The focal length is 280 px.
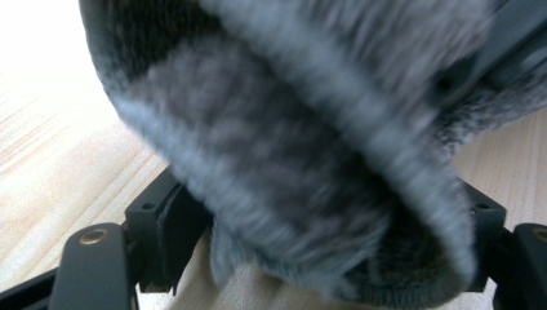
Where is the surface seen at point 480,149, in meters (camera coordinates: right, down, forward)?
(0.091, -0.003, 0.122)

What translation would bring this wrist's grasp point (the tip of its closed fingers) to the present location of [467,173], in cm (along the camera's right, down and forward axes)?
(7.1, 0.0, 0.2)

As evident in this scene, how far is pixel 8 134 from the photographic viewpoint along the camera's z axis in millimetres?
121

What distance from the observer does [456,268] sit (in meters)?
0.060

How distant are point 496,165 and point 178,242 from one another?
0.422 ft

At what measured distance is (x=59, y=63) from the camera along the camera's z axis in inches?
5.67

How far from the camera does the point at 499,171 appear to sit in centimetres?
11.6

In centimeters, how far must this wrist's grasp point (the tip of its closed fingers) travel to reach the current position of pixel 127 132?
7.7

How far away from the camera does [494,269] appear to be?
0.195ft

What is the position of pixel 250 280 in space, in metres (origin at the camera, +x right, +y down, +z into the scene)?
(-0.008, 0.042, 0.093)

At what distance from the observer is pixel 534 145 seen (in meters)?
0.123

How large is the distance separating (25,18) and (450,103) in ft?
0.723

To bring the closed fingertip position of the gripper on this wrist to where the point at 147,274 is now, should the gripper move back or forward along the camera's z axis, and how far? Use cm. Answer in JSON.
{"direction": "back", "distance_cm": 5.0}

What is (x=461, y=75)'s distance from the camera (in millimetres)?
63

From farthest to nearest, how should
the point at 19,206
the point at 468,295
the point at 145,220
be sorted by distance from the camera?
the point at 19,206 → the point at 468,295 → the point at 145,220

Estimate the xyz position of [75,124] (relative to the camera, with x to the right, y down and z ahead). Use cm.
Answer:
(-8.9, -1.4, 12.5)

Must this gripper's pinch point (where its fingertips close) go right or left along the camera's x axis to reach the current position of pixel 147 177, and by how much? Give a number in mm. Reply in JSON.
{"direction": "left", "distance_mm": 60}

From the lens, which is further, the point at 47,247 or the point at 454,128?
the point at 47,247

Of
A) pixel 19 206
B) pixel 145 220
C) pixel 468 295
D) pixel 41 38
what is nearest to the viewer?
pixel 145 220

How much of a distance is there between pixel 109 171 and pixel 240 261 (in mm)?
67

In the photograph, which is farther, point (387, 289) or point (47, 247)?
point (47, 247)

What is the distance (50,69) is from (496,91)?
185 mm

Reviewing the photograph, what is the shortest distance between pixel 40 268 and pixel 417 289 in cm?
11.7

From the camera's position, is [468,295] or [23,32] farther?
[23,32]

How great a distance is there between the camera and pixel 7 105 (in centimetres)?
13.0

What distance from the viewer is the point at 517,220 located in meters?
0.104
